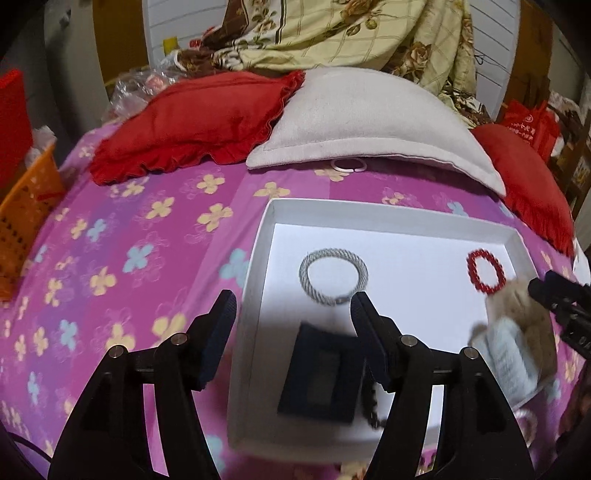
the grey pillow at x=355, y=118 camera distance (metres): 0.252
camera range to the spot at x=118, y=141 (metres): 0.290
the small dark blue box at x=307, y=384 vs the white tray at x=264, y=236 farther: white tray
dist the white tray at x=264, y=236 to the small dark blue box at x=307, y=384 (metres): 0.125
